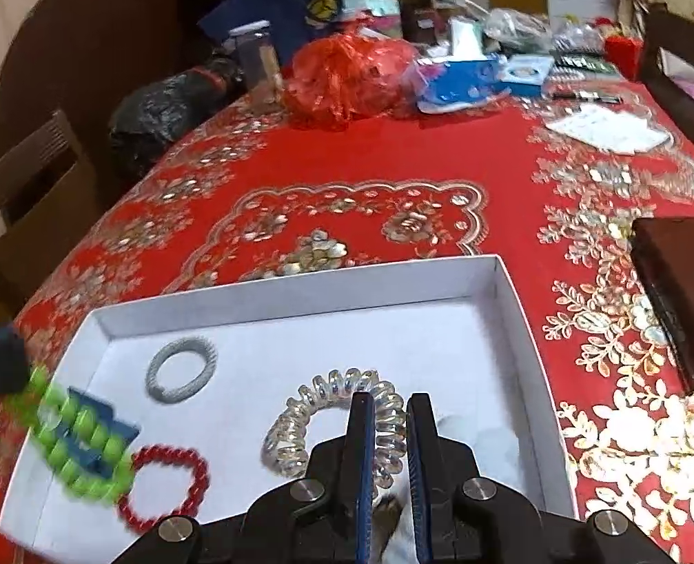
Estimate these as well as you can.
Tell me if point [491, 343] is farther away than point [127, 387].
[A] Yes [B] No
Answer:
[B]
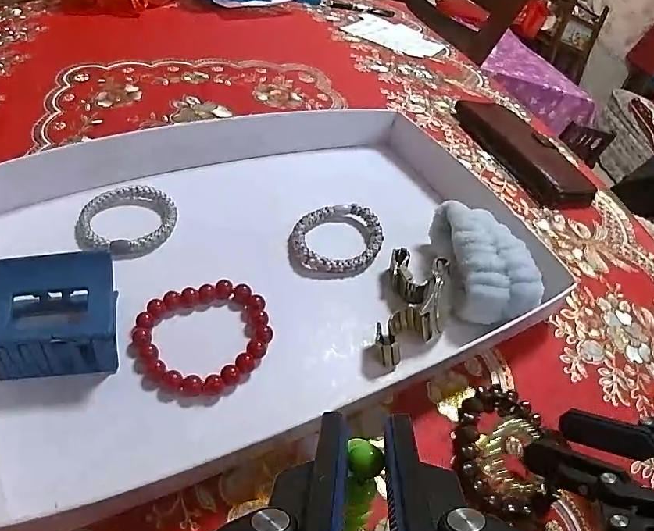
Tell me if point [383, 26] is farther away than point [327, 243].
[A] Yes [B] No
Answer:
[A]
